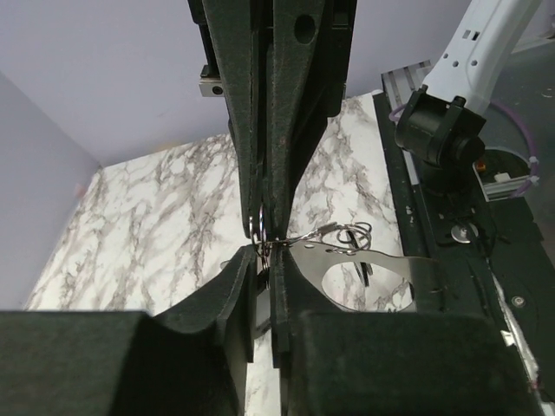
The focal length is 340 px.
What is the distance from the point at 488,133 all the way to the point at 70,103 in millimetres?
840

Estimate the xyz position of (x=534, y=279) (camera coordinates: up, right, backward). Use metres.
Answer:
(-0.074, 0.278, -0.367)

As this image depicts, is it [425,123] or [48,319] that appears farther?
[425,123]

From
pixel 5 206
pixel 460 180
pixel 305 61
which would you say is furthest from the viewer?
pixel 5 206

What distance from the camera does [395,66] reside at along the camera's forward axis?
2.208ft

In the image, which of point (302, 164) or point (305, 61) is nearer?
point (305, 61)

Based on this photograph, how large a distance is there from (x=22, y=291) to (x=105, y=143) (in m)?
0.385

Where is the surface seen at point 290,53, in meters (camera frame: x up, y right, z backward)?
(0.058, 0.004, -0.124)

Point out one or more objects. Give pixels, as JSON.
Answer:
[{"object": "small keyring", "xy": [256, 230]}]

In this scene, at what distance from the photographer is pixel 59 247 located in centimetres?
73.3

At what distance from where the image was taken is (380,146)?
1.883 ft

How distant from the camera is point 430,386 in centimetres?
2.9

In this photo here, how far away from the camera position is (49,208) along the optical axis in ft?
2.472

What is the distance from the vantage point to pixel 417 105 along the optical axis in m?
0.388

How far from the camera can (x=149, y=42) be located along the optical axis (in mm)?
654

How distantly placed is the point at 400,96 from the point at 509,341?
450mm

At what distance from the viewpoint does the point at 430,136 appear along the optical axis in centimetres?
37.5

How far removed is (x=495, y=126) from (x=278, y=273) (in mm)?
545
